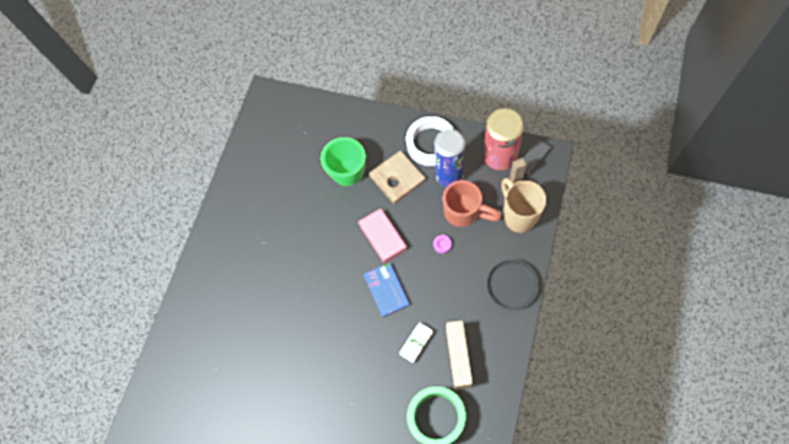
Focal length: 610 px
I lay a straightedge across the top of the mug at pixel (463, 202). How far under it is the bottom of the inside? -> 5.2 cm
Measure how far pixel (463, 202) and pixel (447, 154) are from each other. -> 13.5 cm
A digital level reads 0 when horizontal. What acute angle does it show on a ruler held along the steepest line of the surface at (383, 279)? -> 0 degrees
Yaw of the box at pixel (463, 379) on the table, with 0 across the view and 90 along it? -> 84 degrees
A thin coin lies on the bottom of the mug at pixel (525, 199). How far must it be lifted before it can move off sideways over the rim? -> 8.2 cm
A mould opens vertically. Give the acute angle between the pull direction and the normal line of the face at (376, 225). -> 0 degrees
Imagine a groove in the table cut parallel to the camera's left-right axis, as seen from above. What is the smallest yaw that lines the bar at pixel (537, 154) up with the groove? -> 51 degrees
